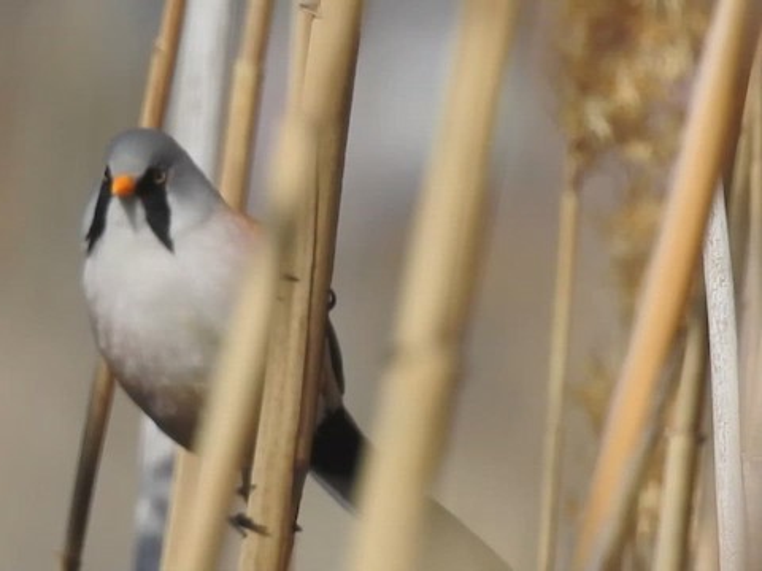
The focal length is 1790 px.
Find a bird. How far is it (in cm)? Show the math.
Position in the image: (183, 294)
Edges: (107, 151), (345, 506)
Size in the image = sqrt((345 - 107)^2 + (506 - 151)^2) = 427 px
Real size: about 10.2 cm
Depth = focal length * real size / size in the image = 1790 * 10.2 / 427 = 42.8 cm
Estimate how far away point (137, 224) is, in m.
0.43
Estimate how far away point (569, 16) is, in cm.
41.4
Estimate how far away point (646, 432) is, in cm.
33.8
